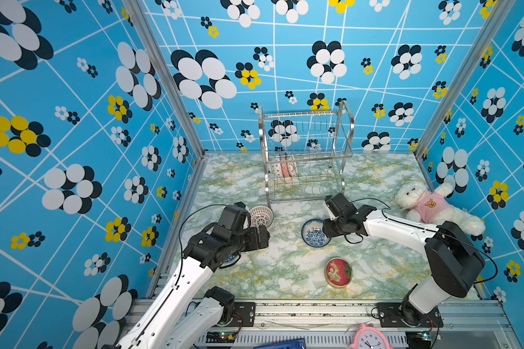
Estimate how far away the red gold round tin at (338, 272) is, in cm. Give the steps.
Endpoints: (327, 283), (349, 262)
Actual span ≈ 10.6 cm
Apparent span = sqrt((349 - 327)^2 + (283 - 262)^2) = 30 px
Focal length ≈ 230 px
Depth = focal length * actual span / apparent span = 230 * 10.6 / 30 = 81.3 cm
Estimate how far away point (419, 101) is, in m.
1.032
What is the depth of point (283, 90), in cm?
100.2
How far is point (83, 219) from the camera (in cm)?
59.3
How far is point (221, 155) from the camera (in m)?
1.216
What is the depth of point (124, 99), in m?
0.726
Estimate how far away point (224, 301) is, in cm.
64.9
